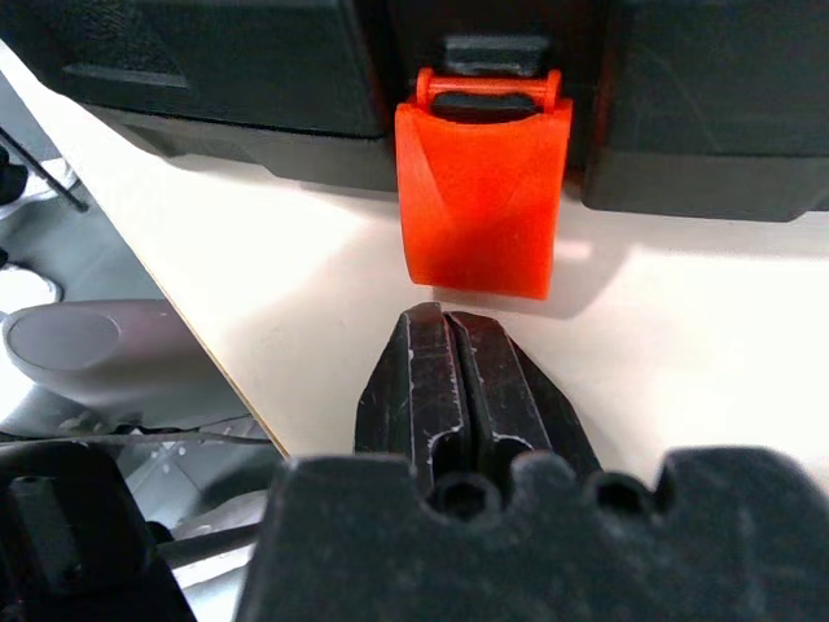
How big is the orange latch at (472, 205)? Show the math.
Actual size ≈ 3.7 cm
Edge pixels: (462, 287), (488, 78)
Apparent size = √((488 - 462)² + (287 - 78)²) = 211 px
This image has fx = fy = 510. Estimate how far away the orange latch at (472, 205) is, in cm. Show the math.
Depth = focal length · actual size / apparent size = 510 · 3.7 / 211 = 8.9 cm
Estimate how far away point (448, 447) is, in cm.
6.1
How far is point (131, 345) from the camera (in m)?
0.338
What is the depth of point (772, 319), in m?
0.092
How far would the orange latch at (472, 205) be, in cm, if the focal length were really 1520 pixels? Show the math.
Depth = focal length · actual size / apparent size = 1520 · 3.7 / 211 = 26.7 cm
